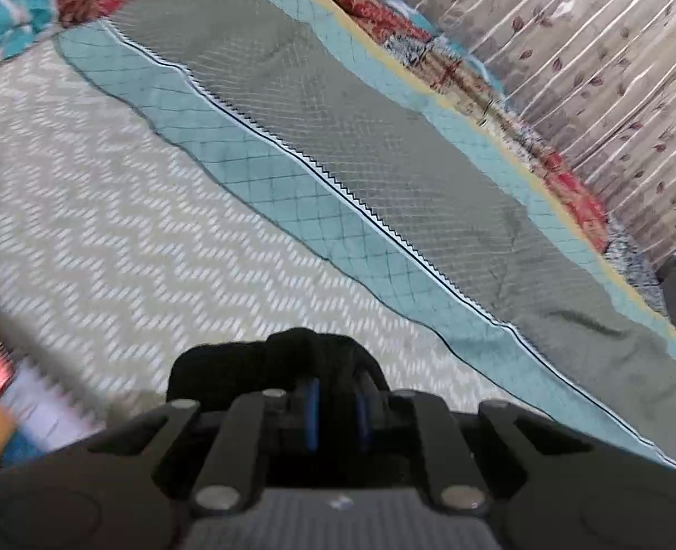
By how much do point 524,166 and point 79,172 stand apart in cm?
69.1

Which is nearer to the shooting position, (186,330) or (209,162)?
(186,330)

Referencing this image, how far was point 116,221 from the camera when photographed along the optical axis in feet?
1.065

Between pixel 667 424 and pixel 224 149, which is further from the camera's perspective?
pixel 667 424

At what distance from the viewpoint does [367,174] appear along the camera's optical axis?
0.502m

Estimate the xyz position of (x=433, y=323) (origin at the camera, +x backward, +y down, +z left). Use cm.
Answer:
(-47.7, 5.6, -11.1)

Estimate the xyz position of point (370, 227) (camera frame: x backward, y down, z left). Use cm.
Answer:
(-48.8, -5.5, -3.8)

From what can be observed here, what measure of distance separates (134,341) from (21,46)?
1.429 ft

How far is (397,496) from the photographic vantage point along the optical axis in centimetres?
6.0

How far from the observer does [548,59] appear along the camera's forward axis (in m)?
0.964

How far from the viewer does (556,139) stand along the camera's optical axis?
1106 millimetres

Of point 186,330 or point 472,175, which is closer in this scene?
point 186,330

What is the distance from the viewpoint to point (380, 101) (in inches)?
23.00

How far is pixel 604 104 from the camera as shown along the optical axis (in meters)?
0.970

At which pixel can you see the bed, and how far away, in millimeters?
[118,228], 322 millimeters

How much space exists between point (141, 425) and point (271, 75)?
1.696 feet

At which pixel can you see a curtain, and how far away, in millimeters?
(608, 33), 836 millimeters

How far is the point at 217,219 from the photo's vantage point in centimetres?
40.1

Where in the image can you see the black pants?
(241, 373)

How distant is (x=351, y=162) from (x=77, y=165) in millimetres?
315
